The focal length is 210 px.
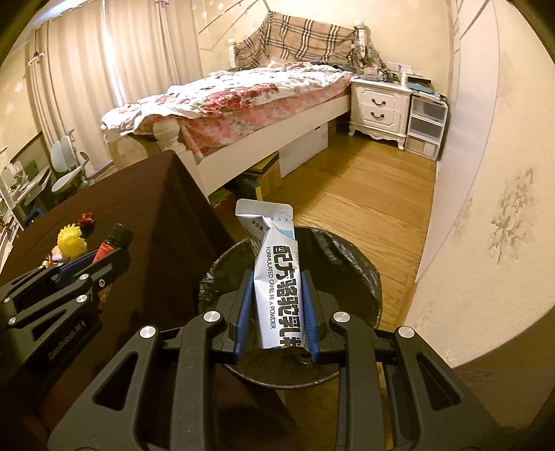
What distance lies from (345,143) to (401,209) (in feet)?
2.820

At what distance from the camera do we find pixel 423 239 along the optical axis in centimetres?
85.7

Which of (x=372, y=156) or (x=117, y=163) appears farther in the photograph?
(x=117, y=163)

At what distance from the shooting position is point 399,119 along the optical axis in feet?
4.497

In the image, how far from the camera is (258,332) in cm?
9.2

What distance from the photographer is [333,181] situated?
1.256 metres

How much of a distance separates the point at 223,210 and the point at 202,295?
0.845 metres

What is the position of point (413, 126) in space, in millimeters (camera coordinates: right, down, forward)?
(1111, -803, 1354)

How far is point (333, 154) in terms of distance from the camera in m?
1.510

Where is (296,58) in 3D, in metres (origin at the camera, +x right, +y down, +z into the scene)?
(0.189, -1.729, 1.736)

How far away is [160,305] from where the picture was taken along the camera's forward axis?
0.604 ft

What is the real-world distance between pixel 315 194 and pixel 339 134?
0.970 meters

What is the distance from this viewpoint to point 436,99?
106.7 cm

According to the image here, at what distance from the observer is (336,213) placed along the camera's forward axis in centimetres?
105.8

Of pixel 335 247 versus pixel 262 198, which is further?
pixel 262 198

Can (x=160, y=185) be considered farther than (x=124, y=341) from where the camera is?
Yes

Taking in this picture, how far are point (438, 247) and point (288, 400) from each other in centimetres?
67.1
